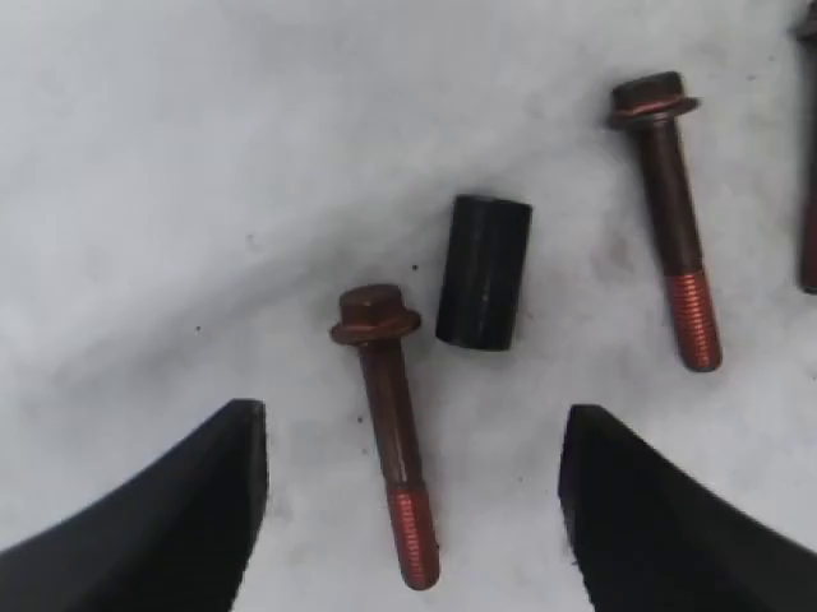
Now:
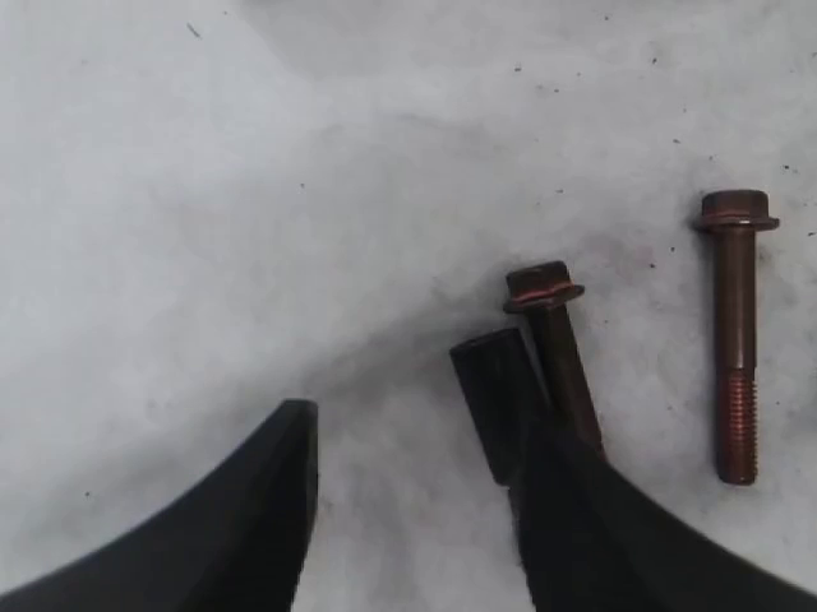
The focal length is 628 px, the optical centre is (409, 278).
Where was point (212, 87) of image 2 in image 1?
out of view
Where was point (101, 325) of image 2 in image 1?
[189, 145]
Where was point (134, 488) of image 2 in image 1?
[243, 314]
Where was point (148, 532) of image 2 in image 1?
on the gripper
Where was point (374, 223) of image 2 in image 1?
[475, 26]
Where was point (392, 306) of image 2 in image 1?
[495, 122]
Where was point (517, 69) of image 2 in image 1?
out of view
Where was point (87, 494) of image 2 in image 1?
[196, 320]
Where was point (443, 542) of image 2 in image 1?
[544, 357]
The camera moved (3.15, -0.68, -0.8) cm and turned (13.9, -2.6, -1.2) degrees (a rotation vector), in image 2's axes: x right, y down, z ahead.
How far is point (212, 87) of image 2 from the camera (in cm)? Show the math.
In image 1: out of view, so can't triangulate
Depth by eye ≈ 15.8 cm
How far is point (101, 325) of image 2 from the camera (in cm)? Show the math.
In image 1: (189, 145)
Lens distortion: small
Corrected for the turn = (189, 145) rotated by (-13.9, 2.6, 1.2) degrees = (226, 296)
Disparity in x = 226 − 101 = 125 px
Pixels from centre = 226 − 409 = -183 px
Depth = (focal length × move right − pixels from centre × move ahead) ÷ disparity = (628 × 3.15 − (-183) × (-0.8)) ÷ 125 = (1978.2 − 146.4) ÷ 125 = 1831.8 ÷ 125 = 14.7 cm
